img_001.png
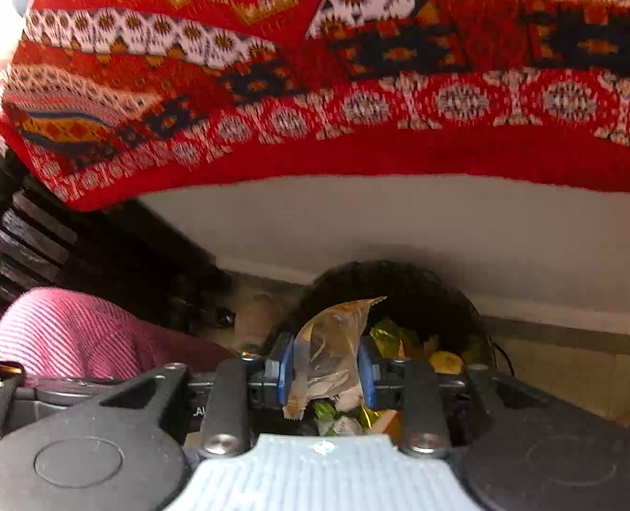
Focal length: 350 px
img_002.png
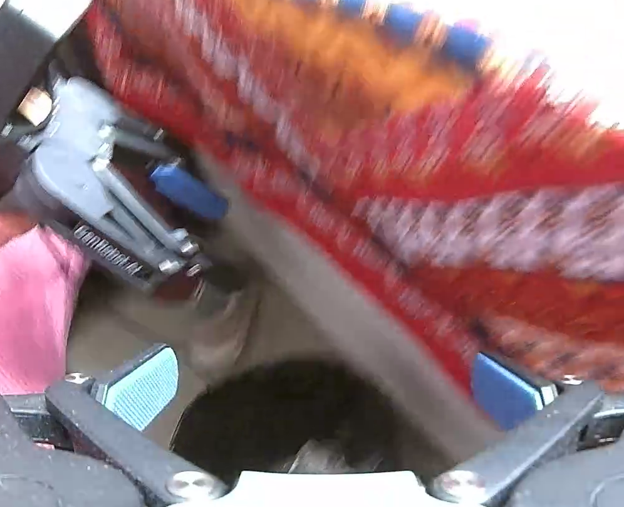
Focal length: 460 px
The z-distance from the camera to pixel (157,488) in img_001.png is 1.6 inches.
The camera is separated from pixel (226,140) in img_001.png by 9.5 inches.
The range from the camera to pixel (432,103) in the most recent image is 6.6 inches.
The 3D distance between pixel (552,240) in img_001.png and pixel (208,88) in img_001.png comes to 11.8 inches.
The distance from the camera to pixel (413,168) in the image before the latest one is 7.9 inches.
